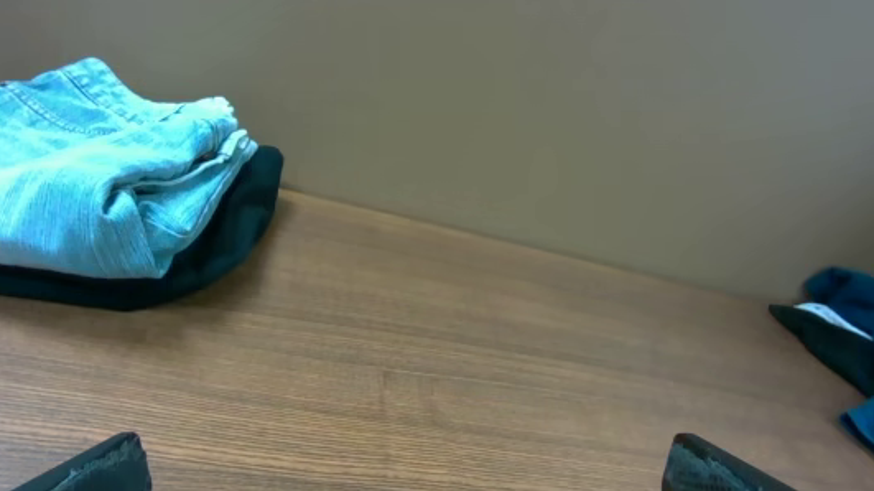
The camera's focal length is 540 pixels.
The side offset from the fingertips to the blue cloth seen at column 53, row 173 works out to 201 mm to the left.
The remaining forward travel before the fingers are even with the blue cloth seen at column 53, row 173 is 221 mm.
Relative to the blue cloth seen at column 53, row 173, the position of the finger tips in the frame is lower.
